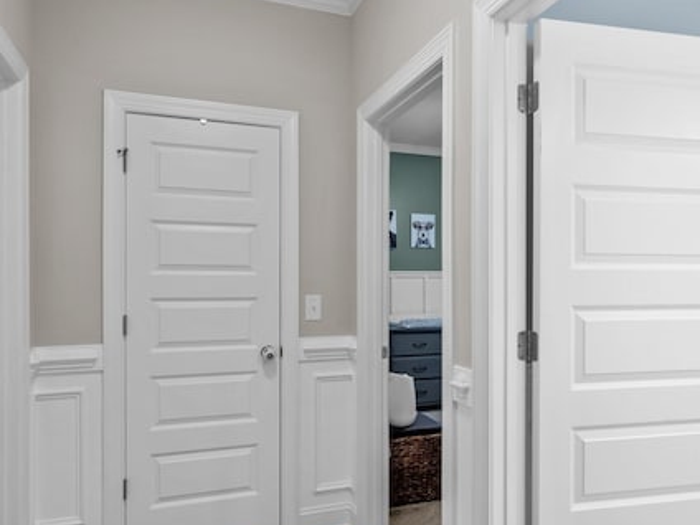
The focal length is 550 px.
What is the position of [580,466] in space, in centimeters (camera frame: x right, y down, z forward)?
(69, 61, 160)

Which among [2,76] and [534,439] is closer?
[534,439]

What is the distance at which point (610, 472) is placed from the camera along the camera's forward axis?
1.62 m

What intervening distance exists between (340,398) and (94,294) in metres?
1.27

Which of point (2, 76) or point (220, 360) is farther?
point (220, 360)

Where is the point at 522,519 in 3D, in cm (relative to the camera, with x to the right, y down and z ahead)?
(52, 77, 160)

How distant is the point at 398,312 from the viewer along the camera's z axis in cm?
533

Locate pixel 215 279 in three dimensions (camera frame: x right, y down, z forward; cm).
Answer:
(-63, 8, 259)

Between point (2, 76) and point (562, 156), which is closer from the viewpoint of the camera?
point (562, 156)

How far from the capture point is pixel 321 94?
9.27ft

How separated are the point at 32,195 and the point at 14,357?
0.69 metres

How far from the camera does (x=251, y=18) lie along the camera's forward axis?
272cm

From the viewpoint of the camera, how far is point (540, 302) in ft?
5.18

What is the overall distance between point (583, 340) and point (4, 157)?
217 centimetres

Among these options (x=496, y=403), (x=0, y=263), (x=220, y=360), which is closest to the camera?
(x=496, y=403)

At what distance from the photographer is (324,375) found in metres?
2.76

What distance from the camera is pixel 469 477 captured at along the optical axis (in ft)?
5.54

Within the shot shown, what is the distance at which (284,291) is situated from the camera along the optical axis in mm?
2700

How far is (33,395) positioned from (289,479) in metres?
1.21

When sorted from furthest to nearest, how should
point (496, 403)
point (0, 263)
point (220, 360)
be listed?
point (220, 360)
point (0, 263)
point (496, 403)

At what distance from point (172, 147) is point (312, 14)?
1.00 m

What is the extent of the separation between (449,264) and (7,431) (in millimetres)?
1754

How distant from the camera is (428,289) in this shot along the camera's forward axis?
5460 millimetres
